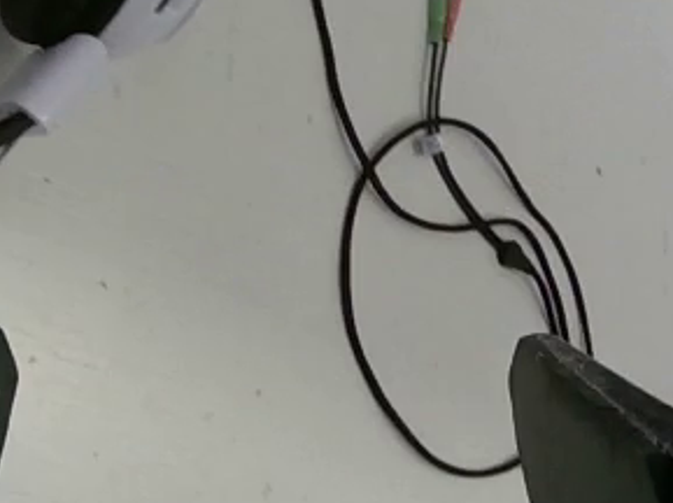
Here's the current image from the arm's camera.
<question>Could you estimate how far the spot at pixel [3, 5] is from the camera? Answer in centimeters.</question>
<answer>Roughly 31.4 cm.</answer>
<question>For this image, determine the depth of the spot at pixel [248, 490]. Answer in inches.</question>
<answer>It's 16.2 in away.</answer>
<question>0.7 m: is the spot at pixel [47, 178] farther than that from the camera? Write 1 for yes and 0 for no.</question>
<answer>0</answer>
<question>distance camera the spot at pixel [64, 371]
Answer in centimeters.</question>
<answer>Somewhere near 34.9 cm.</answer>
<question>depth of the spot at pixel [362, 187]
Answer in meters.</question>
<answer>0.481 m.</answer>
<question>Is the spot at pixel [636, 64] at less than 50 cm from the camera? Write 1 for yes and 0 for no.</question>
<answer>0</answer>
